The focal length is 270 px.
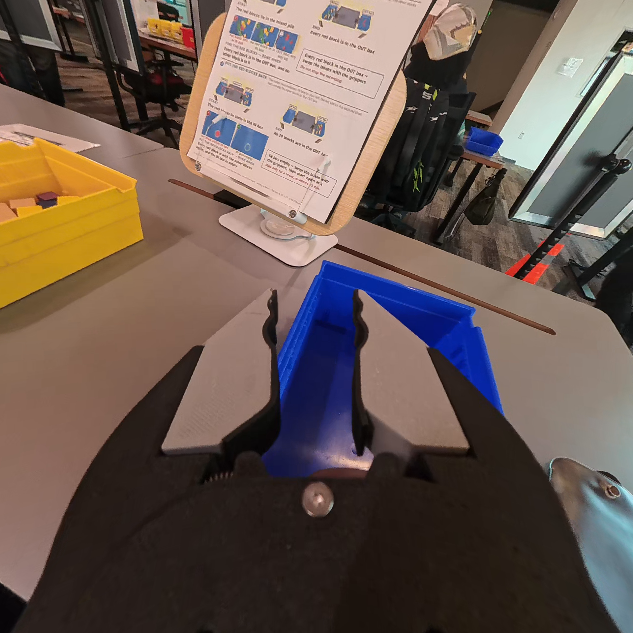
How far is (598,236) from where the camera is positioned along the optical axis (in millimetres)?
680

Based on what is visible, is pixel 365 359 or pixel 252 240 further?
pixel 252 240

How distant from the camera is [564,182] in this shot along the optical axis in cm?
61.5

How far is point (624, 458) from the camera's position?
357 millimetres

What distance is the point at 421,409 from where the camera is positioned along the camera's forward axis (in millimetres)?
71

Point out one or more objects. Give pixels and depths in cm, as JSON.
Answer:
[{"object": "grey bench", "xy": [137, 342], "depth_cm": 33.7}, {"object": "blue box", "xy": [404, 308], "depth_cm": 37.5}, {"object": "sheet stand", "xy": [291, 113], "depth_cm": 39.1}]

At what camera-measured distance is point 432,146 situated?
150.6 centimetres

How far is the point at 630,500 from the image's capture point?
29.8cm

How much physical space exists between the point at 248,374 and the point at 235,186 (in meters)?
0.419

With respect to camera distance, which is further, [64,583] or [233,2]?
[233,2]

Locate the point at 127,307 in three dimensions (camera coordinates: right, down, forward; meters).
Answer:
(-0.264, -0.013, 0.372)

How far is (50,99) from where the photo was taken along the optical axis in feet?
8.316

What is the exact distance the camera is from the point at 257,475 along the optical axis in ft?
0.185

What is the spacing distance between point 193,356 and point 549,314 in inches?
27.93

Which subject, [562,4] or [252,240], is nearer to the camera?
[252,240]

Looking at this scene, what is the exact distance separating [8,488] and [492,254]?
9.716ft

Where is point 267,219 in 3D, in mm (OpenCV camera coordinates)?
(-108, -216, 589)

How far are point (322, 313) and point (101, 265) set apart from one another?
35.2cm
